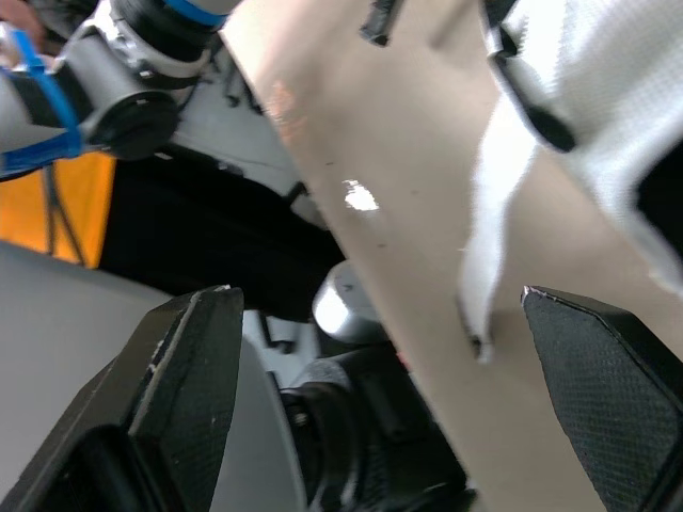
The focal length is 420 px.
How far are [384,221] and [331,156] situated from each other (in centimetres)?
6.6

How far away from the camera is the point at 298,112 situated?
289mm

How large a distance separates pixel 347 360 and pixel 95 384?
0.279 m

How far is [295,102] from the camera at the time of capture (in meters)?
0.293

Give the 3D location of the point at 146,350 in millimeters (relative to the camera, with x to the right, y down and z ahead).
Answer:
(-31, 14, 66)

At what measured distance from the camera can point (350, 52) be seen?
25.6 cm

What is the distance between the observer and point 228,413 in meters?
0.082

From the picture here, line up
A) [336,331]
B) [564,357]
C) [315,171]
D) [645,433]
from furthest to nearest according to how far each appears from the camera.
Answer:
[336,331], [315,171], [564,357], [645,433]

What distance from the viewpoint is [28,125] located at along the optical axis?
9.60 inches

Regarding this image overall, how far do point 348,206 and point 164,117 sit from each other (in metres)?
0.151

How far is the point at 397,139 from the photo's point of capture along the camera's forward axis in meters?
0.214

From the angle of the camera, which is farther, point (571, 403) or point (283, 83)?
point (283, 83)

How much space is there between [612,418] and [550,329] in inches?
0.95

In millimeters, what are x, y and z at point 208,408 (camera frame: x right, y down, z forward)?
(-23, 26, 72)

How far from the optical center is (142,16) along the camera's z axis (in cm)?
23.2

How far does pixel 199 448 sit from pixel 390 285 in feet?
0.460

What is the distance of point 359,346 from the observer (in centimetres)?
38.5

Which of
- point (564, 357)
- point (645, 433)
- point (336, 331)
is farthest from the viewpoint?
point (336, 331)

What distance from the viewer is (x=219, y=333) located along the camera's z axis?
0.267ft

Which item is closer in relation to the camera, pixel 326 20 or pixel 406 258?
pixel 406 258

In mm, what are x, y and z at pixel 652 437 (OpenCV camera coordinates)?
(46, 26, 62)

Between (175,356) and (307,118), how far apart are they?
239 mm
